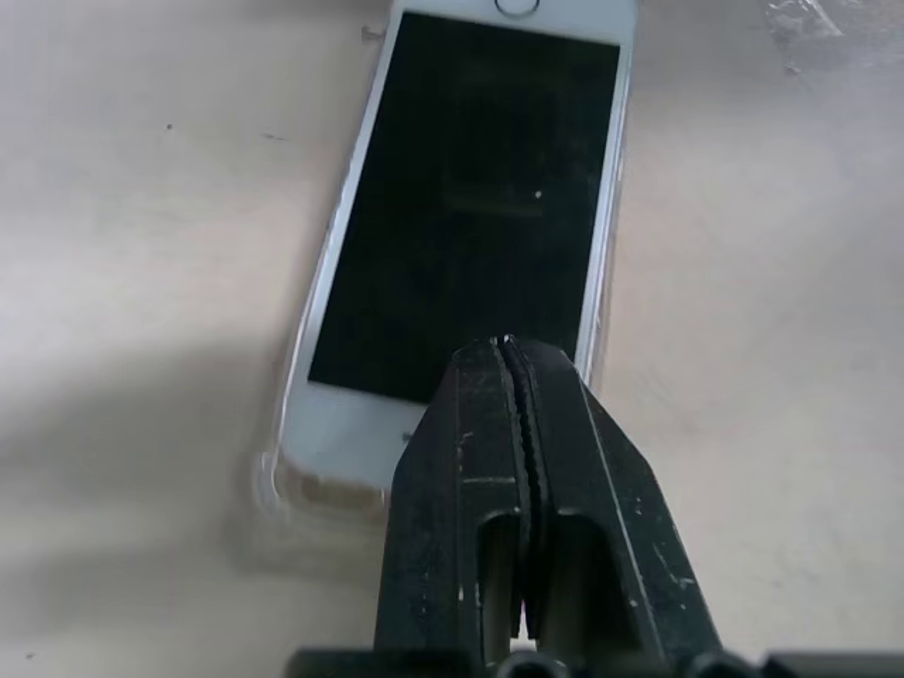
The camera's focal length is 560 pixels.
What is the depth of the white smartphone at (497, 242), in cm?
11.4
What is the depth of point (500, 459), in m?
0.064
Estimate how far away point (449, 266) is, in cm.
11.0
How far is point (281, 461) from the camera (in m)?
0.100
